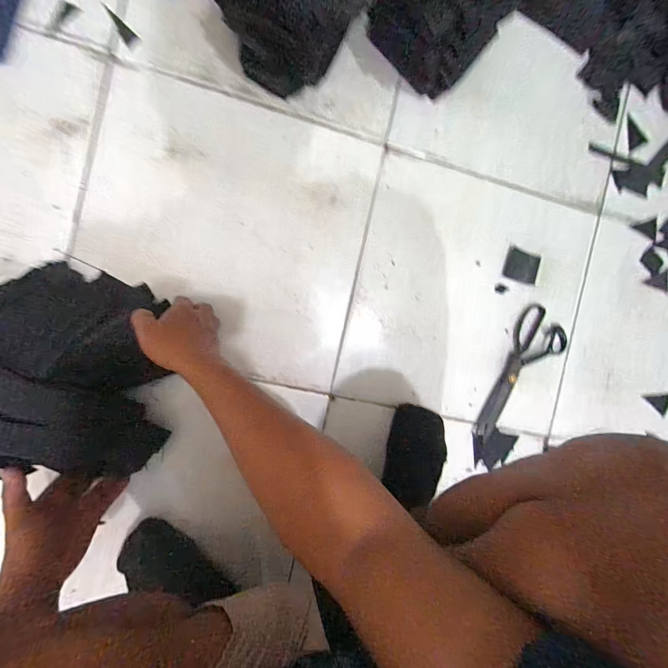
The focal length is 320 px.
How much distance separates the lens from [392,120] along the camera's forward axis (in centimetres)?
48.5

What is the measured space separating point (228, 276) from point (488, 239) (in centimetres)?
41.2

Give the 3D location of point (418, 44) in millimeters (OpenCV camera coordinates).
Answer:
(120, -410, 447)

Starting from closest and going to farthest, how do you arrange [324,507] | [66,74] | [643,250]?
[324,507]
[66,74]
[643,250]

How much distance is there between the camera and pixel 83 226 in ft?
1.420

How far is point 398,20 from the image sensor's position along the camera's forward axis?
1.439ft

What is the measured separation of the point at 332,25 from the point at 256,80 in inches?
5.06

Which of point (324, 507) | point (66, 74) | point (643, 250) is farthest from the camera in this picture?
point (643, 250)

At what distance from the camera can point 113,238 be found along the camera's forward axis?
43.9cm

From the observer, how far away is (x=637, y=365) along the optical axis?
572 mm

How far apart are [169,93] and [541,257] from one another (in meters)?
0.613

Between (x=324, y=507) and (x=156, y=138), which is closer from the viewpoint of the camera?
(x=324, y=507)

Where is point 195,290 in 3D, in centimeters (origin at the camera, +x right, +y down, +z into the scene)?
(-19.7, -6.1, 44.8)

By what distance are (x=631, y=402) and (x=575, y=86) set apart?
55.3cm

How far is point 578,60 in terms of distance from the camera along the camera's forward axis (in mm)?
508

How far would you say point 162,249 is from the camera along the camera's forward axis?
44.7 centimetres

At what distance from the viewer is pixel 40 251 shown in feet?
1.383

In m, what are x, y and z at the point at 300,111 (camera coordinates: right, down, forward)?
(-0.049, -0.327, 0.465)

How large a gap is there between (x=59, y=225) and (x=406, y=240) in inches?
19.28

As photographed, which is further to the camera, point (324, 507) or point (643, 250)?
point (643, 250)

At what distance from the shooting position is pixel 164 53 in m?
0.430

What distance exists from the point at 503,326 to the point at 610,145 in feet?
1.162

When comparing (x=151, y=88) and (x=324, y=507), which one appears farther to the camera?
(x=151, y=88)
